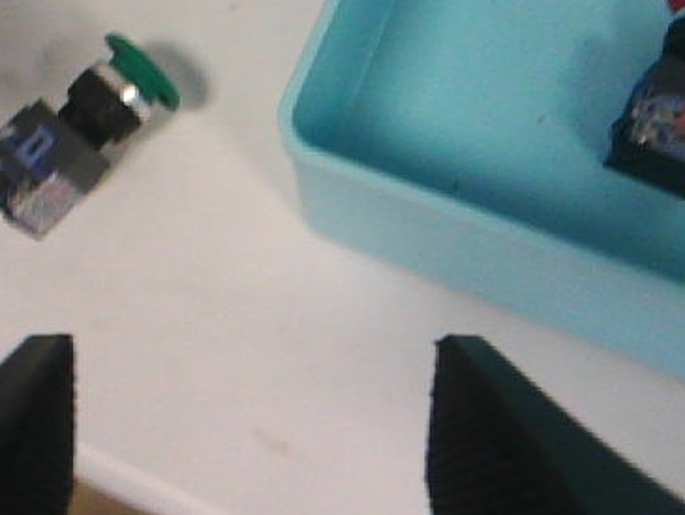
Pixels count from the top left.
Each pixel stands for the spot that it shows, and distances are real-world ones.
[request] how far pixel <152, 280> from pixel <639, 55>
Reply in plain English.
[reply] The direct distance between pixel <152, 280> and pixel <639, 55> works out to 21.1 cm.
[request] what is distance of pixel <166, 493> to the camera
Reply in plain English.
[reply] Seen from the camera, pixel <166, 493> lies at a depth of 32.5 cm.
[request] When you look at this photo, can you tell me which of the two, pixel <92, 363> or pixel <417, 196>, is positioned farther away from the camera that took it? Reply in plain English.
[reply] Of pixel <92, 363> and pixel <417, 196>, the one sitting further away is pixel <92, 363>.
[request] Length of the straight line joining pixel <166, 493> and pixel <563, 500>? Reply in plain English.
[reply] The vector from pixel <166, 493> to pixel <563, 500> has a length of 26.3 cm.
[request] Say the depth of pixel <639, 55>. Reply in plain English.
[reply] Looking through the camera, pixel <639, 55> is about 37.8 cm away.
